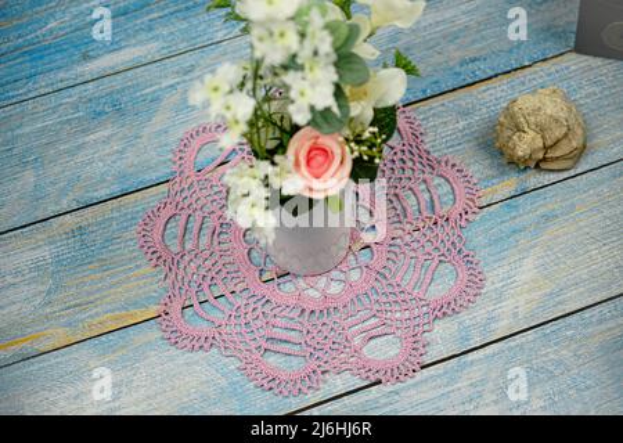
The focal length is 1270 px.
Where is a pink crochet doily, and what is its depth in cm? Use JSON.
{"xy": [328, 301], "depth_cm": 107.9}
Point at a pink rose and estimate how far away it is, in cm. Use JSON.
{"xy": [320, 162], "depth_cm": 92.8}
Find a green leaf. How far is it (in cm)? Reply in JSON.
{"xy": [332, 118], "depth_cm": 90.7}
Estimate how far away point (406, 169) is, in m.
1.145
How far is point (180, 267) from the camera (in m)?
1.106
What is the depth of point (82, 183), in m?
1.178
